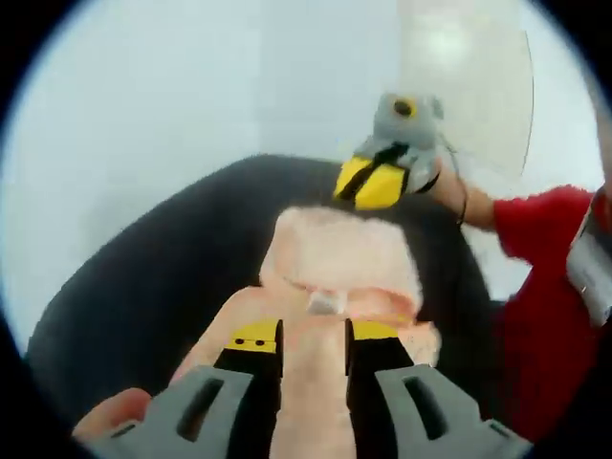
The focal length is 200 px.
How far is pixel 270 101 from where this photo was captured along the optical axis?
654mm

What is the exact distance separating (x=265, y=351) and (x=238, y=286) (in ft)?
0.544

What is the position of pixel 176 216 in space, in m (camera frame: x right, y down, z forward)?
(-0.274, -0.030, 0.345)

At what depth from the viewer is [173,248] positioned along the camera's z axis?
0.267 metres

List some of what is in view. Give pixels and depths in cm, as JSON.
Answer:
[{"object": "black table", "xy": [143, 277], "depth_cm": 20.9}]

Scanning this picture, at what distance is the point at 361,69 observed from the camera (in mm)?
515

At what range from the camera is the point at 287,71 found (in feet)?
1.874

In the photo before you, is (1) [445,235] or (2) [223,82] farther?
(2) [223,82]

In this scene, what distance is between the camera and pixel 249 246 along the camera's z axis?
29.0 cm

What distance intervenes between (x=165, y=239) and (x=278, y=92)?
65.2cm

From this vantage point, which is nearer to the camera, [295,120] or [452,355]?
[452,355]

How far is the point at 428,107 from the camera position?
16.4 cm

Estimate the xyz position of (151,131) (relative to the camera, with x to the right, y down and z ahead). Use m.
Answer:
(-0.351, -0.220, 0.299)

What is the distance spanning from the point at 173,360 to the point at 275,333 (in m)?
0.144

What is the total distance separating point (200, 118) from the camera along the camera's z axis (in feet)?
1.407

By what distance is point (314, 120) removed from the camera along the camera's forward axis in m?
0.670

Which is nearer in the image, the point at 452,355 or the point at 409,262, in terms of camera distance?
the point at 452,355

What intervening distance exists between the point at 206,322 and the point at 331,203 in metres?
0.334
